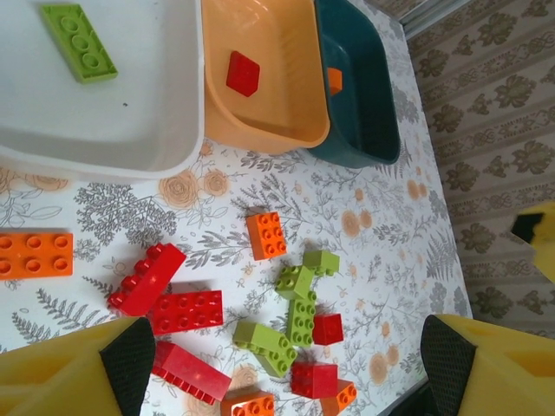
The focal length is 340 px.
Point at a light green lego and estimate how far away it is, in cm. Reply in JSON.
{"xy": [293, 283], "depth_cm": 35.7}
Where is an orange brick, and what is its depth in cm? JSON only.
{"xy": [41, 255], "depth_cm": 23.5}
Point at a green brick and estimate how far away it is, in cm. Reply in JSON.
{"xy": [80, 45], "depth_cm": 28.0}
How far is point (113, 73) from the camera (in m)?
0.295
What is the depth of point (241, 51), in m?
0.415
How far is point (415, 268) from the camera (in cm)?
58.1
